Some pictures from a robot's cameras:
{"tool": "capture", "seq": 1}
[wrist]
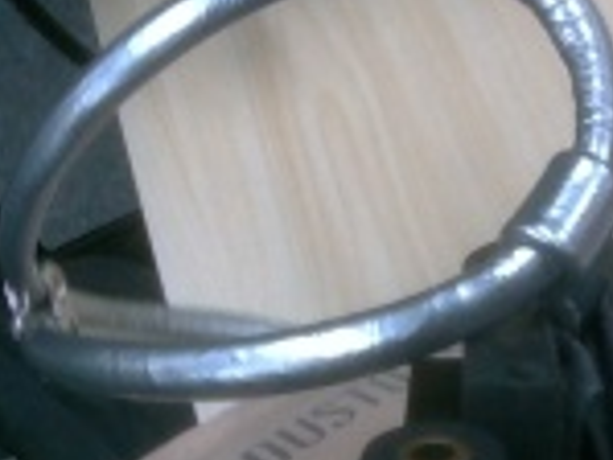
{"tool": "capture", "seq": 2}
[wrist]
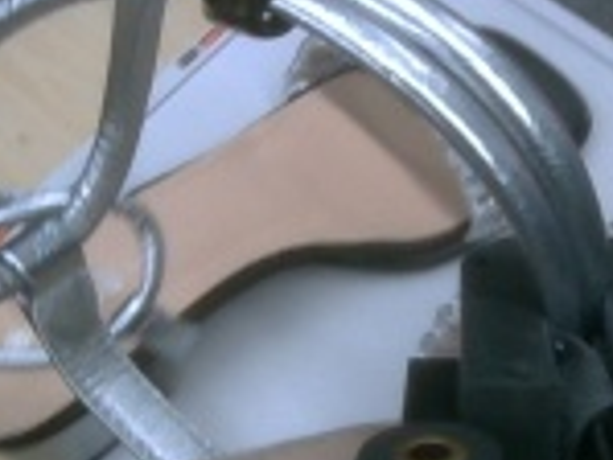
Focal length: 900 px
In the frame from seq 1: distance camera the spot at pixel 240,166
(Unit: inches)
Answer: around 11.2 inches
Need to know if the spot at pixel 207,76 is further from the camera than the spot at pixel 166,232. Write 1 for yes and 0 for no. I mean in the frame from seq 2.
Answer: 1
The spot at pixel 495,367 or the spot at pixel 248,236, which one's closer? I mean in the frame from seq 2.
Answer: the spot at pixel 495,367
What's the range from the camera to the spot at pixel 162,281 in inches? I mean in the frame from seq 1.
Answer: around 11.2 inches
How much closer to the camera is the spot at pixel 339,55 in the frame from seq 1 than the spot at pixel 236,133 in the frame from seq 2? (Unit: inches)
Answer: 1.8 inches
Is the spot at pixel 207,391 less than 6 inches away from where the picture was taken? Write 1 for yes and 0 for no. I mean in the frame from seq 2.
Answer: 0
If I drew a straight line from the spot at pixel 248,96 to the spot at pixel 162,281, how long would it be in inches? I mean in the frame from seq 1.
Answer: around 2.5 inches
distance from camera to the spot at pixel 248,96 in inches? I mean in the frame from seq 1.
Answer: around 11.6 inches
